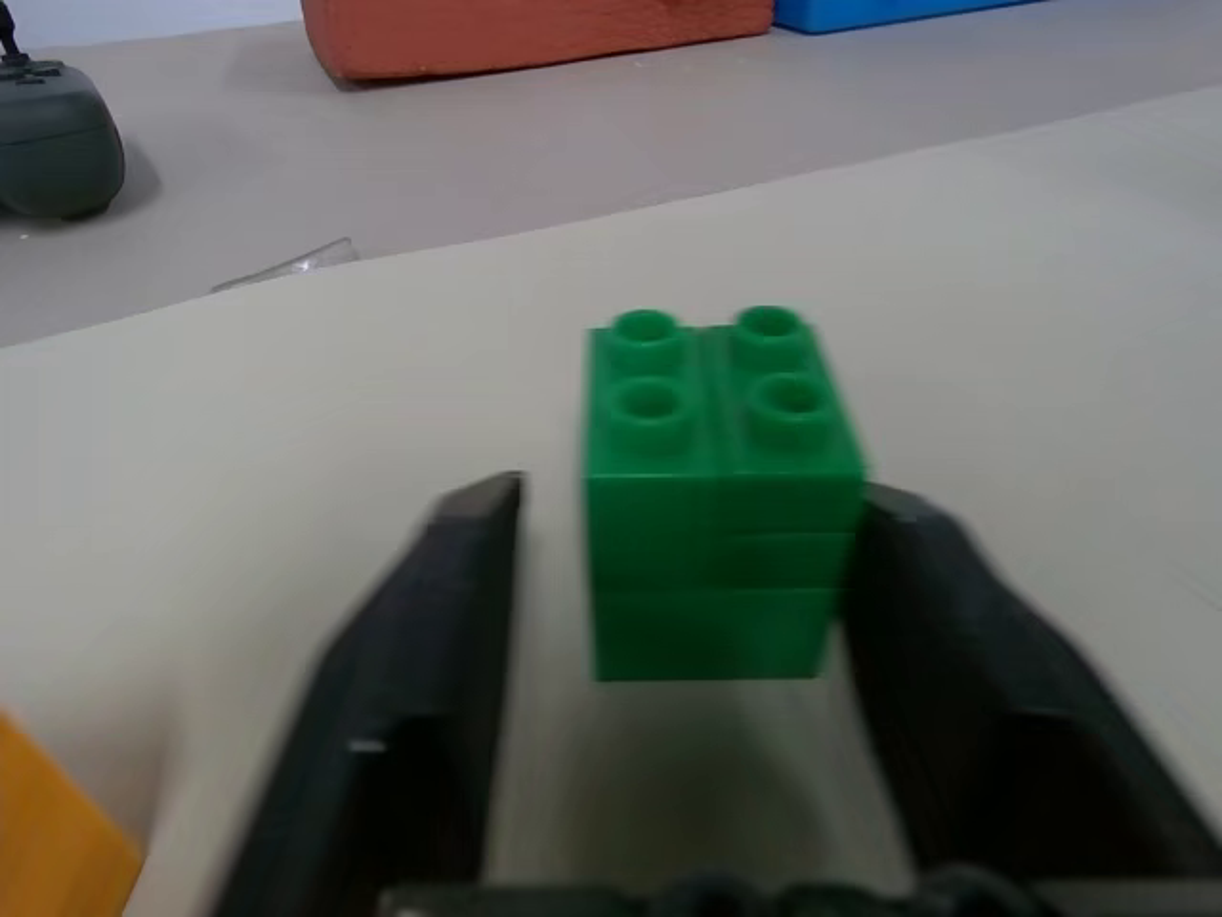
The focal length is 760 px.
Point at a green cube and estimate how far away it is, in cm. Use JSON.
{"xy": [718, 499], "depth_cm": 7.9}
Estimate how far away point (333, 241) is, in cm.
21.3
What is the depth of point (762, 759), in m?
0.087
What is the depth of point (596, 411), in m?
0.087
